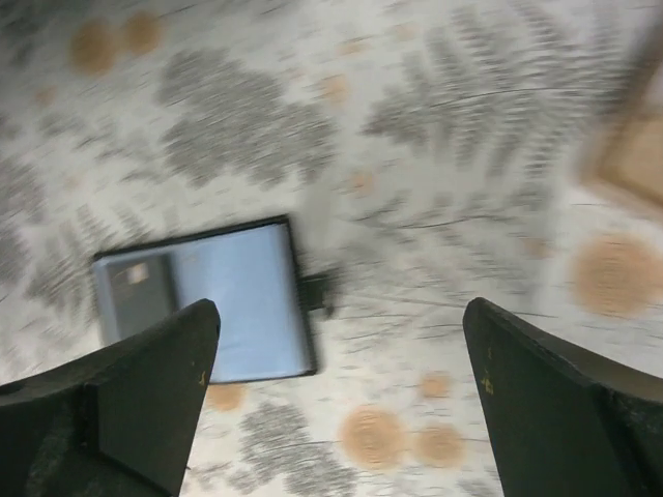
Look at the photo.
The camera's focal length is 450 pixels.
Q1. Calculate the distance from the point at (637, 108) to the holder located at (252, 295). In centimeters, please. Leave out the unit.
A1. 24.3

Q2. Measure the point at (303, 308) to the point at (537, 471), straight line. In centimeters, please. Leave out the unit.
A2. 19.8

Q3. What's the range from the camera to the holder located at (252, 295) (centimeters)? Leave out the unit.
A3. 28.7

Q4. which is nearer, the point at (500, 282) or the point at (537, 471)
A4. point at (537, 471)

